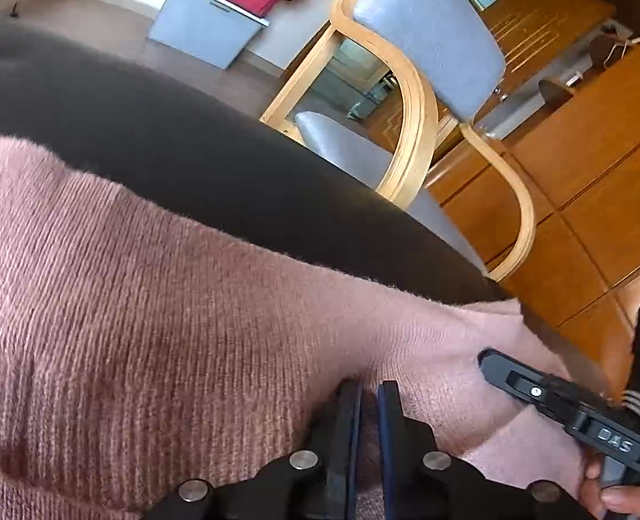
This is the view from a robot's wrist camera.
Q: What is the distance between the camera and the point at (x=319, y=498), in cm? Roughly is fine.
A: 6
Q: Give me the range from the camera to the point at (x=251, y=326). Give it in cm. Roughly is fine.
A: 11
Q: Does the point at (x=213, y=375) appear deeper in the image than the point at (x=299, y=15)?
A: No.
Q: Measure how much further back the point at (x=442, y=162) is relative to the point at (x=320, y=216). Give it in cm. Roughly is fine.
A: 152
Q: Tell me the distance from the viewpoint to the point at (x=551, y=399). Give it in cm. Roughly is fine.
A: 16
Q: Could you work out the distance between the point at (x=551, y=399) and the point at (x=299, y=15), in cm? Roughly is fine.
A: 236
